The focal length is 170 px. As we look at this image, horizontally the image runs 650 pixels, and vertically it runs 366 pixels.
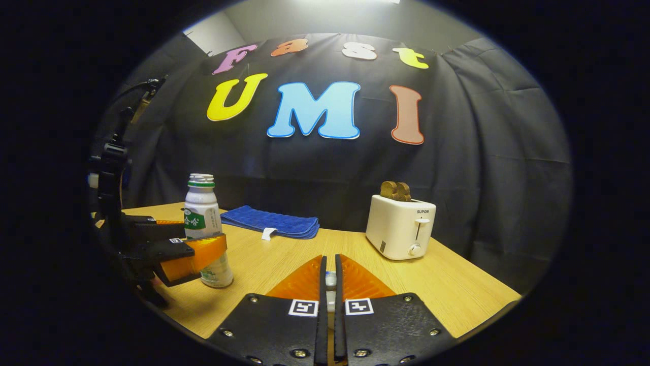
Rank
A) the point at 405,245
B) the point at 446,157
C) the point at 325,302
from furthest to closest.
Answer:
the point at 446,157, the point at 405,245, the point at 325,302

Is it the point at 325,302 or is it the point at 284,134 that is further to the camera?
the point at 284,134

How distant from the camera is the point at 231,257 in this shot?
11.75 inches

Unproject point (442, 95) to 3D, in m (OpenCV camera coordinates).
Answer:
(0.679, -0.607, 0.616)

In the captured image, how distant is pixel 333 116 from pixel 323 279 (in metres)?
0.713

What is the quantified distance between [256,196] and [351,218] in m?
0.467

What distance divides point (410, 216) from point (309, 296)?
354 mm

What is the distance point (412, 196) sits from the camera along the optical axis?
0.656m

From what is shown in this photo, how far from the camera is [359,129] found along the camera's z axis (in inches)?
26.27

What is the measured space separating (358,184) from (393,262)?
0.402 metres

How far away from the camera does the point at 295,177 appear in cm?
71.5

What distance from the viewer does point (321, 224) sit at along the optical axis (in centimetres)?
71.6

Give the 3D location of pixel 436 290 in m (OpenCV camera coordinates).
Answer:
(0.217, 0.230, 0.198)

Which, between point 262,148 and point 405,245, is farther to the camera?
point 262,148

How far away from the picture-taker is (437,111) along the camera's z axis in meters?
0.627

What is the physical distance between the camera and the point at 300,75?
0.668 metres

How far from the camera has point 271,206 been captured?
736 mm

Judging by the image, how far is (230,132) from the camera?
2.318 feet

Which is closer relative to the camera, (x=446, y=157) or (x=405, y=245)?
(x=405, y=245)

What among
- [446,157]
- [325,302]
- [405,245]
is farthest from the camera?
[446,157]

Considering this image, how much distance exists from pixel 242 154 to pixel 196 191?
638 mm

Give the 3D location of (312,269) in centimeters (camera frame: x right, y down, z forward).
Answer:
(-1.1, 7.4, 11.4)

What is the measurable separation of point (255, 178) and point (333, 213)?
41.5 centimetres
